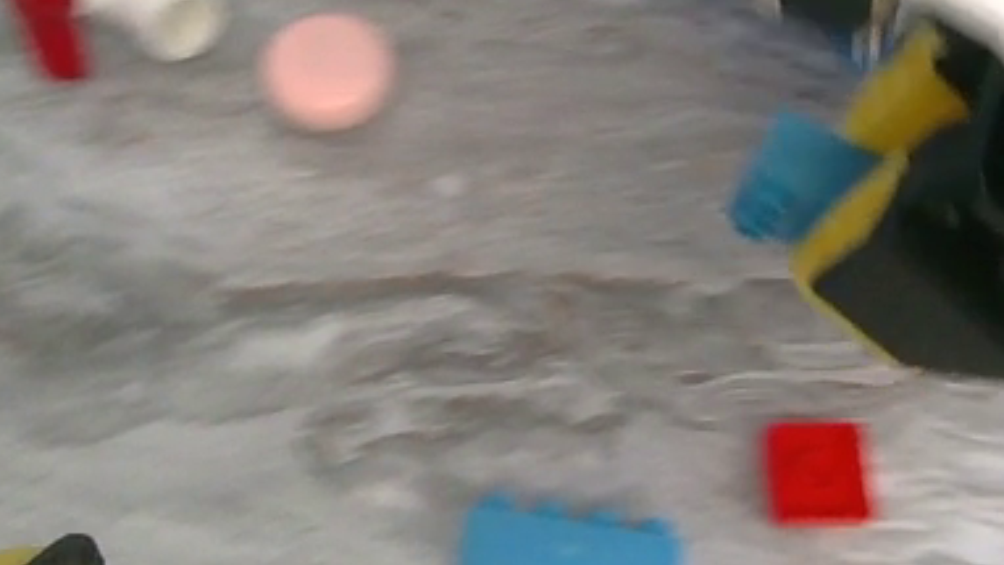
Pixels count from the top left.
Query: From the camera's viewpoint, would 'go right of the pink disc at pixel (x=329, y=67)' be a good hint for finding the small red square at pixel (x=816, y=455)?
(A) no (B) yes
Result: B
Query: Cropping away the lower part of the picture bit by bit, which of the pink disc at pixel (x=329, y=67) or the small red square at pixel (x=816, y=455) is the last to remain?
(A) the small red square (B) the pink disc
Result: B
Query: Hauling the pink disc at pixel (x=329, y=67) over to the small red square at pixel (x=816, y=455), which side of the pink disc at pixel (x=329, y=67) is the leading side, right or left?
(A) left (B) right
Result: B
